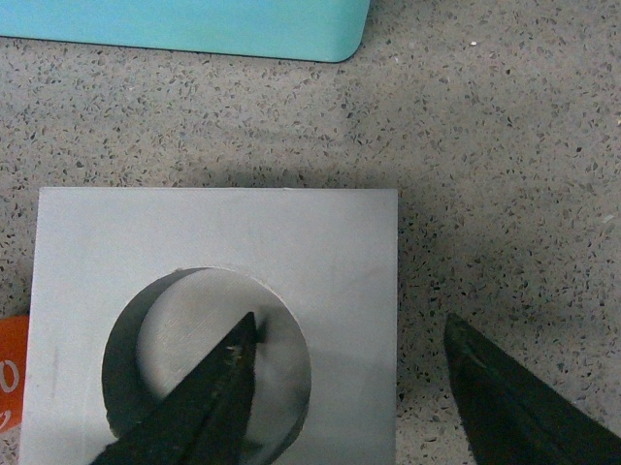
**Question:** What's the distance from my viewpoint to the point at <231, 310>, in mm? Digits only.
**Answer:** 103

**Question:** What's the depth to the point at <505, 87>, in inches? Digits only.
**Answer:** 6.6

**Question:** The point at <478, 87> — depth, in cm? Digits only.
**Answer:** 16.9

